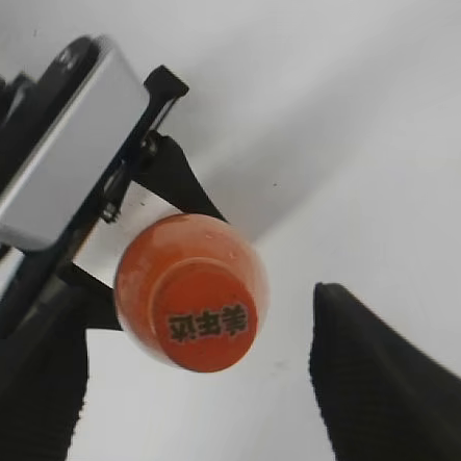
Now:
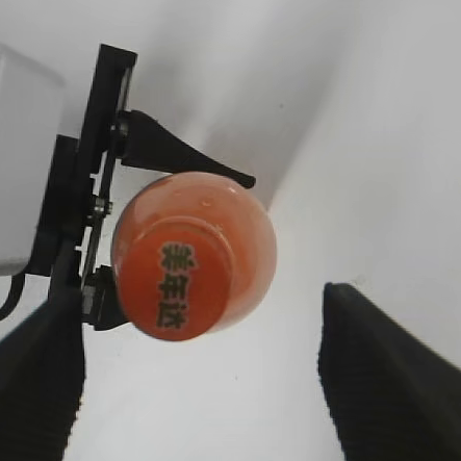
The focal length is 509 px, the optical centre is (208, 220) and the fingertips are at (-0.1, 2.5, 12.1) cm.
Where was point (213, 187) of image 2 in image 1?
[237, 242]
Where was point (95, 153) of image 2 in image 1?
[119, 159]
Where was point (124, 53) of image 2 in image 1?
[179, 84]
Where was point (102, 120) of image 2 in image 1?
[138, 133]
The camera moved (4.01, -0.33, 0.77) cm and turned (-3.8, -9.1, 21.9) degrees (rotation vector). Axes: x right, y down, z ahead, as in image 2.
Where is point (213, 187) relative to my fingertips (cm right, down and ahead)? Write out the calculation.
Same point in image 1: (237, 242)
Lens distortion: small
Corrected for the turn = (237, 242) rotated by (3.8, 9.1, -21.9) degrees = (317, 181)
Shift in x = 317 - 213 = 104 px
Pixels from centre = 317 - 208 = 109 px
Depth = (focal length * move right - pixels from centre * move ahead) / shift = (509 * 4.01 - 109 * 0.77) / 104 = (2041.09 - 83.93) / 104 = 1957.16 / 104 = 18.8 cm
Right of the camera = (x - centre x) * depth / focal length = (213 - 208) * 18.8 / 509 = 0.2 cm
Down from the camera = (y - centre y) * depth / focal length = (187 - 220) * 18.8 / 509 = -1.2 cm
From the fingertips = (right, down, depth) - fingertips = (0.2, -1.2, 18.8) - (-0.1, 2.5, 12.1) = (0.3, -3.7, 6.7) cm
Is that point where the fingertips would close? no
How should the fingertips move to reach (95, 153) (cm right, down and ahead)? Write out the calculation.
Same point in image 1: (119, 159)
Lens distortion: small
Corrected for the turn = (119, 159) rotated by (3.8, 9.1, -21.9) degrees = (176, 149)
Shift in x = 176 - 95 = 81 px
Pixels from centre = 176 - 208 = -32 px
Depth = (focal length * move right - pixels from centre * move ahead) / shift = (509 * 4.01 - (-32) * 0.77) / 81 = (2041.09 - (-24.64)) / 81 = 2065.73 / 81 = 25.5 cm
Right of the camera = (x - centre x) * depth / focal length = (95 - 208) * 25.5 / 509 = -5.7 cm
Down from the camera = (y - centre y) * depth / focal length = (153 - 220) * 25.5 / 509 = -3.4 cm
From the fingertips = (right, down, depth) - fingertips = (-5.7, -3.4, 25.5) - (-0.1, 2.5, 12.1) = (-5.6, -5.9, 13.4) cm
Is that point where the fingertips would close? no
